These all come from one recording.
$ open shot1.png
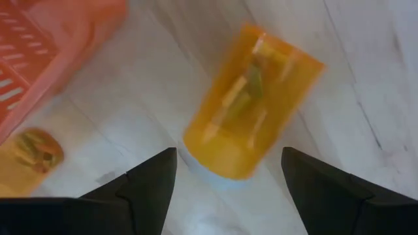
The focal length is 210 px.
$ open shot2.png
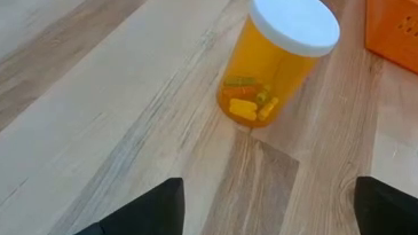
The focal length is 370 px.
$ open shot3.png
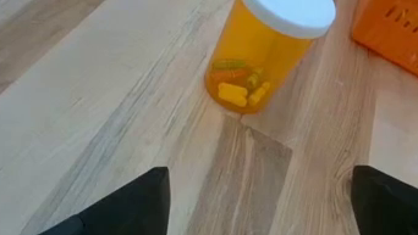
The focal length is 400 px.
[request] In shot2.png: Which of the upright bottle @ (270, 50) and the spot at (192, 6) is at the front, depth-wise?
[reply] upright bottle @ (270, 50)
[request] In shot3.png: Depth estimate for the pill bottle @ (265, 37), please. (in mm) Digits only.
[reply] 169
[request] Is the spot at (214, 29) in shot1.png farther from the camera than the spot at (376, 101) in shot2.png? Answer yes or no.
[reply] No.
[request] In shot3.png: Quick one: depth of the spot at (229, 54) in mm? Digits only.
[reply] 192
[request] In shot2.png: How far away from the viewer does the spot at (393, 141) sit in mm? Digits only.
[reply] 240
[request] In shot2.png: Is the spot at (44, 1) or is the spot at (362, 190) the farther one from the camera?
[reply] spot at (44, 1)
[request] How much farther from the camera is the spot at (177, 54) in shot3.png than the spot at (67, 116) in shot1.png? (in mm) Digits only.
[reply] 76
